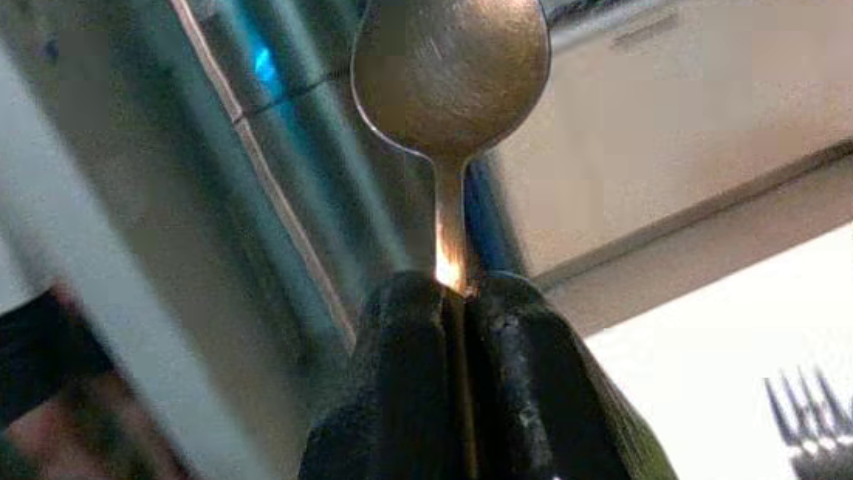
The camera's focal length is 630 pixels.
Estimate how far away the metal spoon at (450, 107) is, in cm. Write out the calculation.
Real span ~ 3.7 cm
Opposite edges: (350, 73), (514, 130)
Span in pixels = sqrt((514 - 350)**2 + (130 - 73)**2) = 174 px
Depth = focal length * real span / span in pixels = 630 * 3.7 / 174 = 13.4 cm
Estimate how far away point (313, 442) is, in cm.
6.6
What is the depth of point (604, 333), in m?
0.378
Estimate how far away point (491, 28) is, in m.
0.128
